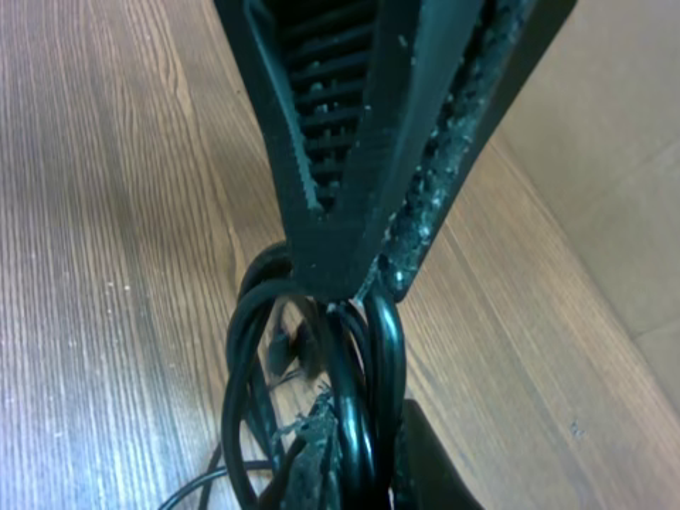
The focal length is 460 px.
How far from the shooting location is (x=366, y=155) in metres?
0.077

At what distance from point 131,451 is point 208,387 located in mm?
56

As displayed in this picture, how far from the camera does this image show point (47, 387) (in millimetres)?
290

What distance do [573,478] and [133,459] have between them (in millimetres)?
330

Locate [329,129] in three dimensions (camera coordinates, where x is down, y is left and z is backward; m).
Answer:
(-0.024, 0.002, -0.087)

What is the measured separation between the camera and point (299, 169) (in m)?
0.088

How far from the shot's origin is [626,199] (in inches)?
17.96

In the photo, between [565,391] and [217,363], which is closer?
[217,363]

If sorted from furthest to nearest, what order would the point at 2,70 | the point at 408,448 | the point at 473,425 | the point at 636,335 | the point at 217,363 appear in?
1. the point at 636,335
2. the point at 2,70
3. the point at 473,425
4. the point at 217,363
5. the point at 408,448

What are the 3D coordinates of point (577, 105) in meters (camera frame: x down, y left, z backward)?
(-0.168, -0.266, -0.491)

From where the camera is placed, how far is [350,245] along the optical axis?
0.081 metres

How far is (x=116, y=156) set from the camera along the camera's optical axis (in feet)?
1.272

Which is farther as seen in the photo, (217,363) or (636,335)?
(636,335)

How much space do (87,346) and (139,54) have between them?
11.48 inches

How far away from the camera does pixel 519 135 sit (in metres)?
0.565

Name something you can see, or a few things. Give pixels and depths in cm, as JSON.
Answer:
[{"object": "counter", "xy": [72, 241], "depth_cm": 34.1}]

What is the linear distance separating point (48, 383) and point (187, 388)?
78 mm

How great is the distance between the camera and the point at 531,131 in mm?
547
